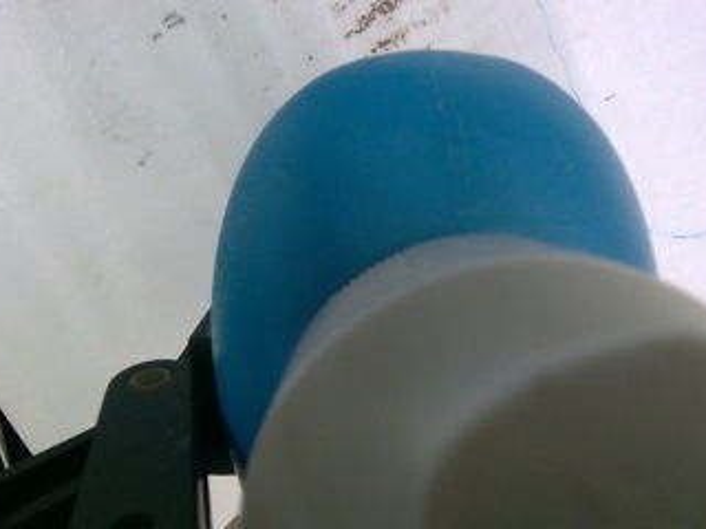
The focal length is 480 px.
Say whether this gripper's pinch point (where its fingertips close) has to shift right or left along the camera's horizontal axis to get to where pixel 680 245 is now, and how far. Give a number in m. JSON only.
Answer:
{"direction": "right", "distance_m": 0.137}

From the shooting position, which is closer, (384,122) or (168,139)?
(384,122)

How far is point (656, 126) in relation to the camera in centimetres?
20.3

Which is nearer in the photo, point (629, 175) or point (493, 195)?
point (493, 195)

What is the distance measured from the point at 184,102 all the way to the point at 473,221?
164mm

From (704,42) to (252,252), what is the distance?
0.717 ft

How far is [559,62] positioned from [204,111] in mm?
152

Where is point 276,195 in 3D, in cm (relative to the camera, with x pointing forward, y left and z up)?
(8.9, 1.4, 1.3)

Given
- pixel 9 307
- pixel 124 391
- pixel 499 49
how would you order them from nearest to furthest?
pixel 124 391, pixel 499 49, pixel 9 307

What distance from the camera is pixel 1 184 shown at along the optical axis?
0.212 m

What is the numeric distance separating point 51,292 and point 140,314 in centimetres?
4.1

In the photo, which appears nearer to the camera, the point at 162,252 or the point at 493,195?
the point at 493,195

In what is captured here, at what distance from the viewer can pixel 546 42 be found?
19.8cm

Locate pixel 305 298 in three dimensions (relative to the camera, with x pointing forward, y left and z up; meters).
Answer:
(0.084, 0.008, -0.006)

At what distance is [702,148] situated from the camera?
204 millimetres

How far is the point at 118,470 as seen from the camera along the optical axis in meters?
0.064

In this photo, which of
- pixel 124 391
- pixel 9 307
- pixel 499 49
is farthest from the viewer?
pixel 9 307

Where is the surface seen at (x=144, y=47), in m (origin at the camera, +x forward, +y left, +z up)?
(0.201, 0.087, 0.091)

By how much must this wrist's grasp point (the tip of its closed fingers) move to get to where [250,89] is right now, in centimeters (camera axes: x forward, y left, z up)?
(9.1, 5.4, 8.1)

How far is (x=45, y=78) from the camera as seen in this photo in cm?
20.4

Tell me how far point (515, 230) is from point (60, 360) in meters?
0.223

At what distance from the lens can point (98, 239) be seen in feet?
0.707

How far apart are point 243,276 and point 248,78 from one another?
0.465ft

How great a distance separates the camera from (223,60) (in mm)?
201

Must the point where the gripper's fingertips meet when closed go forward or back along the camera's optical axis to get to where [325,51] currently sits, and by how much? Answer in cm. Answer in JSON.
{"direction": "forward", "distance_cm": 8.8}

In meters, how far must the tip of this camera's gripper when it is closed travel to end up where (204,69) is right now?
0.146

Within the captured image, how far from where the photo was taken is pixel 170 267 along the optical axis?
21.7 cm
